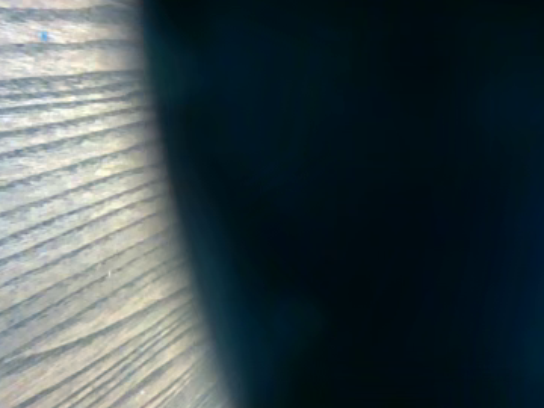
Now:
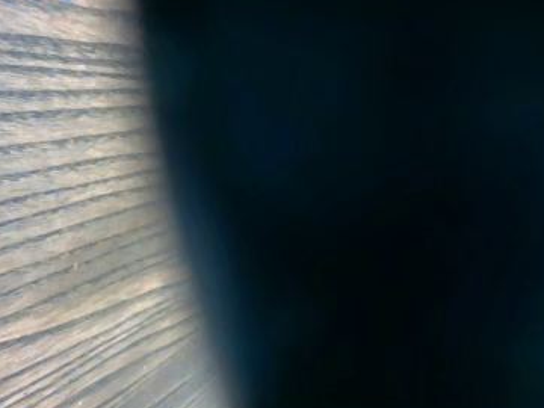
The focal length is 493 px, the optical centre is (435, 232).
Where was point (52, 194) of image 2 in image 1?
[74, 214]
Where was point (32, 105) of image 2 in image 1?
[38, 138]
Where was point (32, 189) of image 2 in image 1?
[56, 212]
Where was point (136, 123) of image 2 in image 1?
[135, 139]
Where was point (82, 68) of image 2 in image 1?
[74, 99]
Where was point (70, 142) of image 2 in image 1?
[79, 166]
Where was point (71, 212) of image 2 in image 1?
[95, 227]
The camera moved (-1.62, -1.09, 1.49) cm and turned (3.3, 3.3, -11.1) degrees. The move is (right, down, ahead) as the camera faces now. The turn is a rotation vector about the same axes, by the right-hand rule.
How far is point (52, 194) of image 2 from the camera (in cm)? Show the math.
In image 1: (74, 214)
Lens distortion: too large to triangulate
Depth ≈ 15.9 cm
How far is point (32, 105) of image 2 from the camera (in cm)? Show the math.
In image 1: (38, 138)
Lens distortion: too large to triangulate
Depth ≈ 14.7 cm
